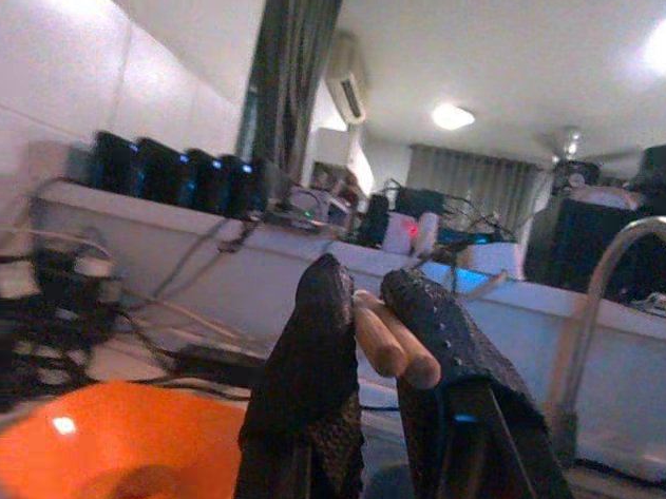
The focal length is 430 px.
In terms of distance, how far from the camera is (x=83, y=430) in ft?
1.141

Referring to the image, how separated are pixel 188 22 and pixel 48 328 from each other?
0.818 metres

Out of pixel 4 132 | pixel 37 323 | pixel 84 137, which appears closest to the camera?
pixel 37 323

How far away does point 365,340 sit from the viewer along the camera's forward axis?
0.233ft

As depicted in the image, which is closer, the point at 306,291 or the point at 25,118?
the point at 306,291

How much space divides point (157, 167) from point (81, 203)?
5.38 inches

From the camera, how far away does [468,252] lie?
0.585 metres

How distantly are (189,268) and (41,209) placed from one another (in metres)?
0.304

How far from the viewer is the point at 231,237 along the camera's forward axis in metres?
0.659

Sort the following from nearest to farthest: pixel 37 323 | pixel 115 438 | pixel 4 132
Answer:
pixel 115 438, pixel 37 323, pixel 4 132

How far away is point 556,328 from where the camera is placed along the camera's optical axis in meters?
0.573

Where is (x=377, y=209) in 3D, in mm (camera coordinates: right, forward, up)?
(71, 686, 63)

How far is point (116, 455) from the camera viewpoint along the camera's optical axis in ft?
1.154

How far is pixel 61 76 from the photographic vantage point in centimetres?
75.2

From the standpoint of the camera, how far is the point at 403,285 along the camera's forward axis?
8.5 cm

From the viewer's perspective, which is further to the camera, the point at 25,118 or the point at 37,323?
the point at 25,118

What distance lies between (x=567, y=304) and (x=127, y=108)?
0.899 meters

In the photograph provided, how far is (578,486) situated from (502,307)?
0.228 meters

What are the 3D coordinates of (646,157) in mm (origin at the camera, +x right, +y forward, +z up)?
(560, 758, 164)

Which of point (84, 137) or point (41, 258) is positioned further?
point (84, 137)

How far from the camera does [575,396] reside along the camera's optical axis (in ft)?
1.738

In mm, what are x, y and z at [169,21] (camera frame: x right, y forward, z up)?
(-378, 985, 526)

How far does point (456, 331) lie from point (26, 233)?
2.739ft
